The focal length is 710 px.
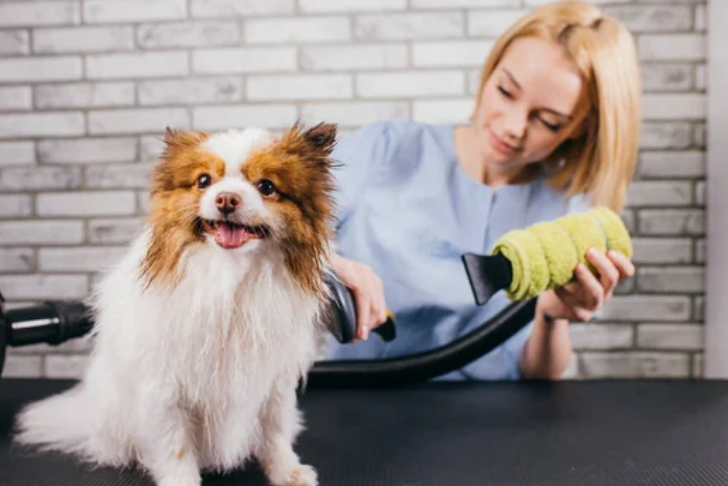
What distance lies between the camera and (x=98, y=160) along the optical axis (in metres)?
1.87

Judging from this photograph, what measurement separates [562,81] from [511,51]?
0.15 m

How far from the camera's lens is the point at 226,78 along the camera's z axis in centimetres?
183

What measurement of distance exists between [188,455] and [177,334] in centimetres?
18

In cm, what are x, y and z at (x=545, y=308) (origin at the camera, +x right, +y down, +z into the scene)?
(39, 14, 152)

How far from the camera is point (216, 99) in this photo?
1.84 m

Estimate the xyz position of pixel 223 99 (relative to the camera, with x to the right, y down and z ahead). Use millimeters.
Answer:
(-364, -371, 1838)

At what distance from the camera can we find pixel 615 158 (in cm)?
152

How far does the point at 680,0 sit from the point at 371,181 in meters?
0.90

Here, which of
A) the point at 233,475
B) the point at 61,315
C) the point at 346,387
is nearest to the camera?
the point at 233,475

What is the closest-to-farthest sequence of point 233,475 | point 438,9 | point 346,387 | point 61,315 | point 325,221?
1. point 325,221
2. point 233,475
3. point 61,315
4. point 346,387
5. point 438,9

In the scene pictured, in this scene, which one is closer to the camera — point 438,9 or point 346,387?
point 346,387

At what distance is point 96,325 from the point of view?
988 mm

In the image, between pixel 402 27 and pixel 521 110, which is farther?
pixel 402 27

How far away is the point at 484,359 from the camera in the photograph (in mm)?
1751

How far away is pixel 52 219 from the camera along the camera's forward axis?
1896 mm

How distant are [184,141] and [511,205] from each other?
104cm

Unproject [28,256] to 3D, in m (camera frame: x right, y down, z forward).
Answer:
(-0.90, 0.04, 1.91)

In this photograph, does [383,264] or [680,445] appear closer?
[680,445]

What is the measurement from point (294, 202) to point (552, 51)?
0.89 metres

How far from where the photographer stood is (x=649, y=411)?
1.29m

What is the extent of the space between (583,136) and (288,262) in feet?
3.20

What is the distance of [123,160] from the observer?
1.87 m
